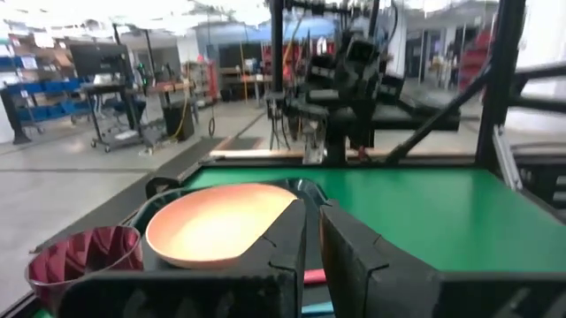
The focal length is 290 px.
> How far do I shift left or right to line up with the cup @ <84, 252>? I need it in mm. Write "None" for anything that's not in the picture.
left 225
